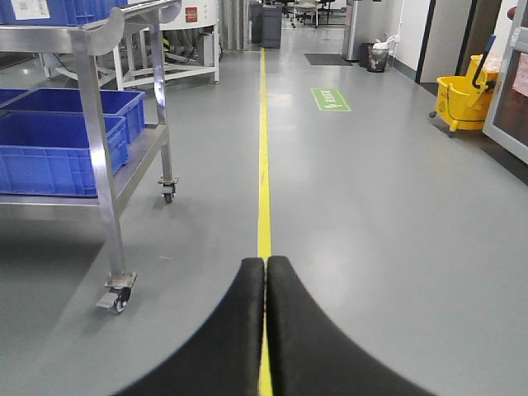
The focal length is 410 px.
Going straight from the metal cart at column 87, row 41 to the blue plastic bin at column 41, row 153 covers 0.42 metres.
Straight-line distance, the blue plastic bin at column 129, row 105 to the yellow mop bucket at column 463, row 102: 2.27 metres.
